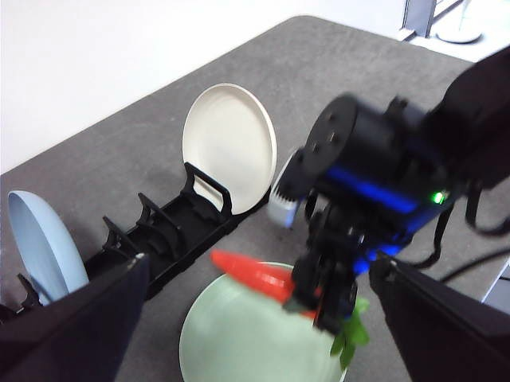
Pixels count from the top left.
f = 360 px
* **fingertips → the plate rack at <168, 239> (cm):** 42.9
